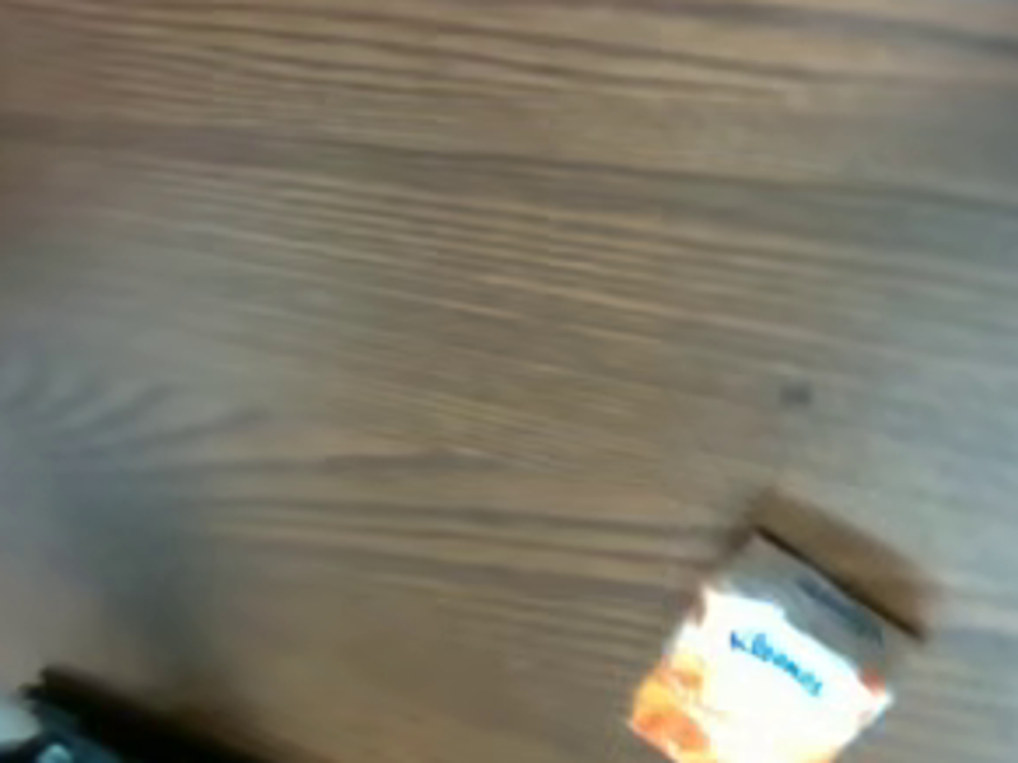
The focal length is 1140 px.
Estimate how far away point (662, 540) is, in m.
0.312
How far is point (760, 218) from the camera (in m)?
0.240
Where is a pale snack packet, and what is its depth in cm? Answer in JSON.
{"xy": [767, 691], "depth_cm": 28.2}
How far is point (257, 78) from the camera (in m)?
0.285
